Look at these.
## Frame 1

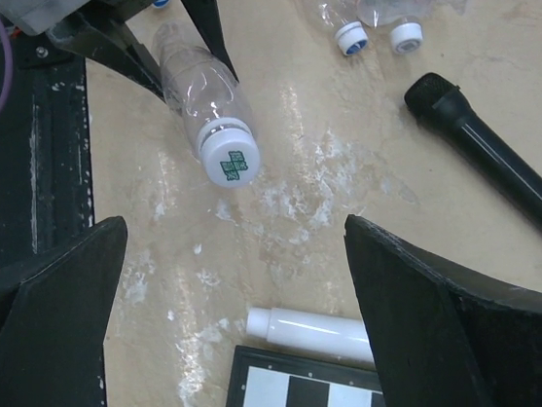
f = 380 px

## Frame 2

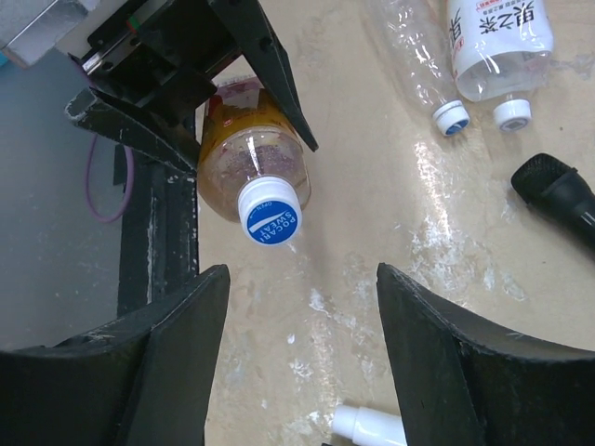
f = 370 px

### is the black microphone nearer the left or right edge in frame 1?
right

